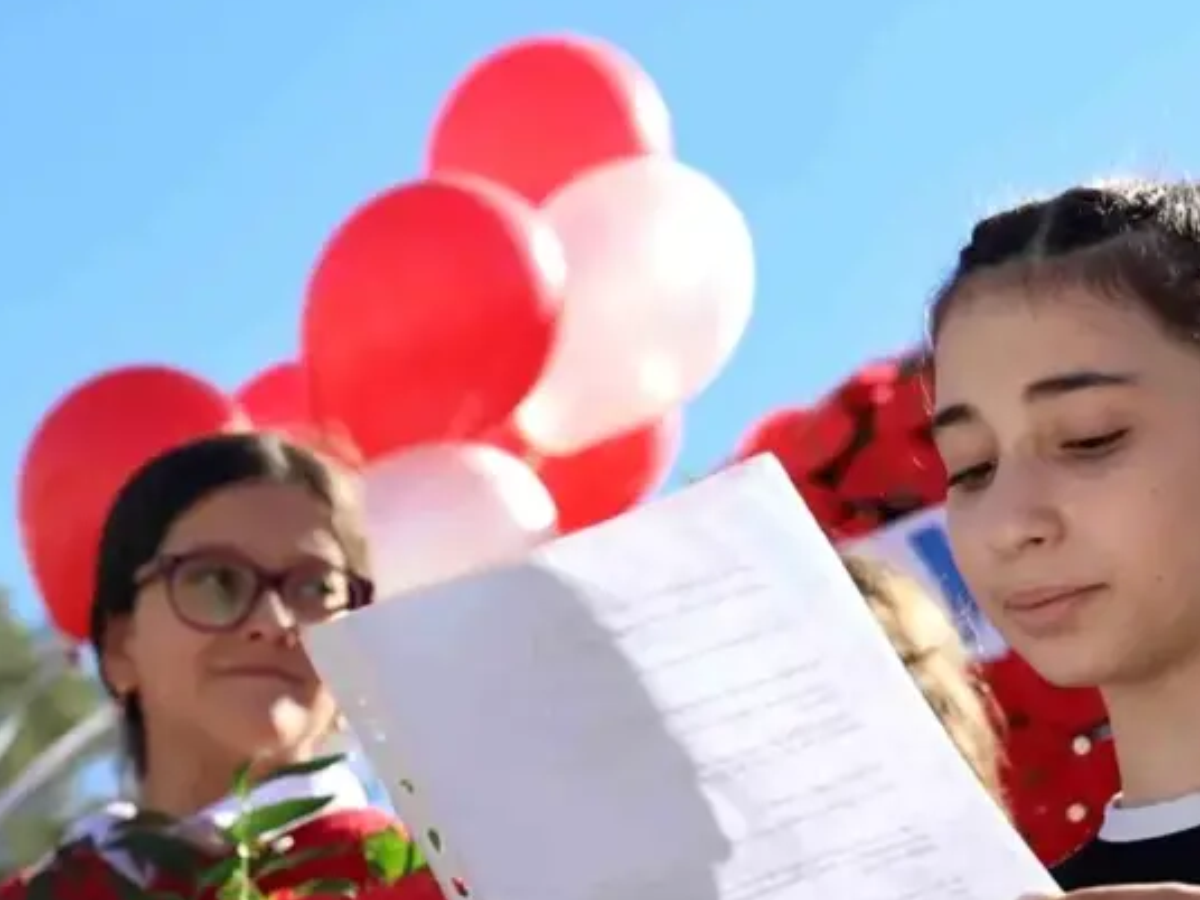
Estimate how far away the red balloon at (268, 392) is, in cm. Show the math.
Edge pixels: (234, 397), (308, 397)
True size ~ 12.9 cm
Size in pixels = 308 - 234 = 74 px
Focal length ~ 2760 px
Depth = focal length * true size / size in pixels = 2760 * 12.9 / 74 = 481.1 cm
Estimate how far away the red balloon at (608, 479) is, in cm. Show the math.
Edge pixels: (539, 477), (681, 427)
True size ~ 26.7 cm
Size in pixels = sqrt((681 - 539)**2 + (477 - 427)**2) = 151 px
Depth = focal length * true size / size in pixels = 2760 * 26.7 / 151 = 488.0 cm
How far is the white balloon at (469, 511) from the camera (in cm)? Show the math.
Edge pixels: (368, 546), (548, 492)
True size ~ 29.2 cm
Size in pixels = sqrt((548 - 368)**2 + (546 - 492)**2) = 188 px
Depth = focal length * true size / size in pixels = 2760 * 29.2 / 188 = 428.7 cm
